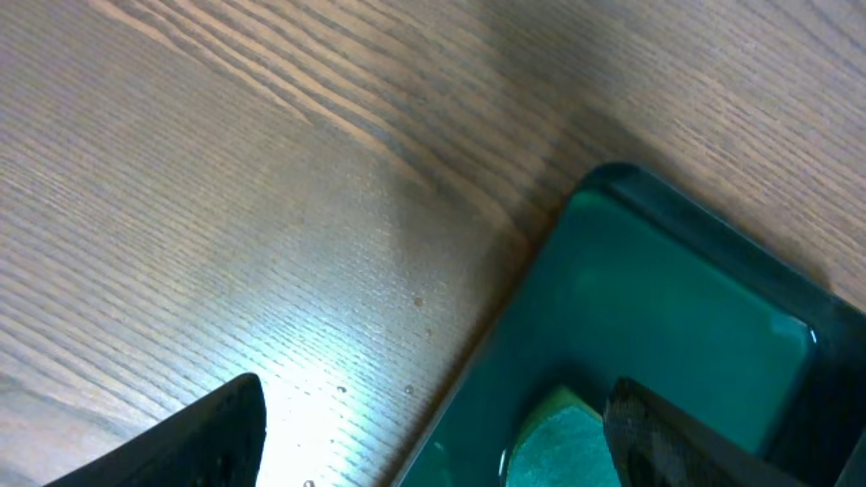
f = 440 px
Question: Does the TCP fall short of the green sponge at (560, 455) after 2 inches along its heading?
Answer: Yes.

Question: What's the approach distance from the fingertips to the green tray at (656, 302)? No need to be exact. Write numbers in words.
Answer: Six inches.

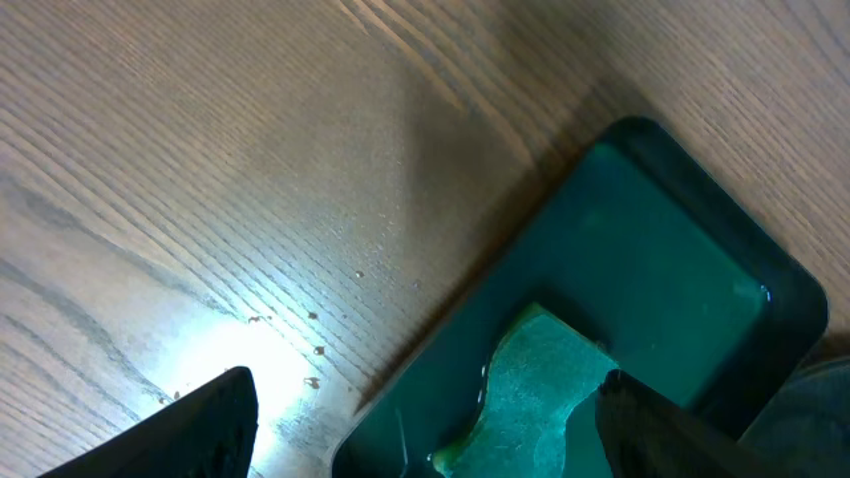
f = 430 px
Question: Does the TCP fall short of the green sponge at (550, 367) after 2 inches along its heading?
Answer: Yes.

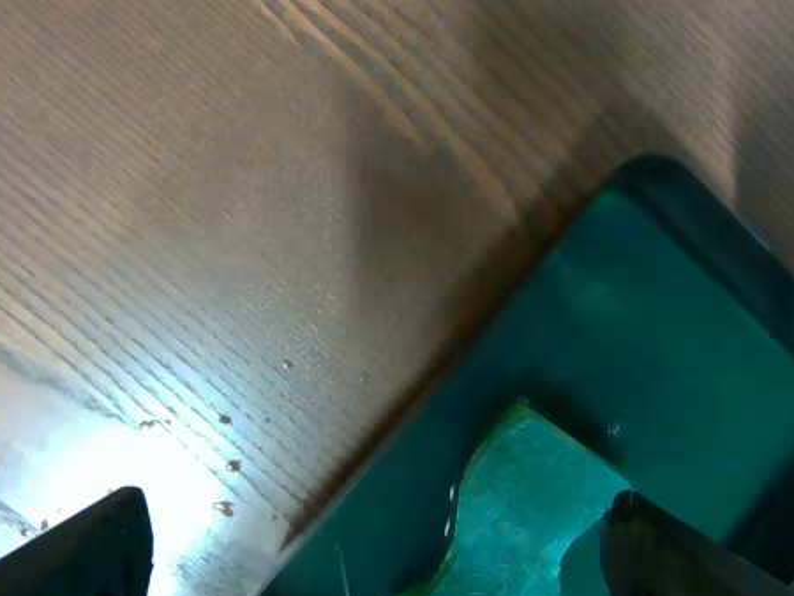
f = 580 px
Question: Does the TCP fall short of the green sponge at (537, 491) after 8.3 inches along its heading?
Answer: No.

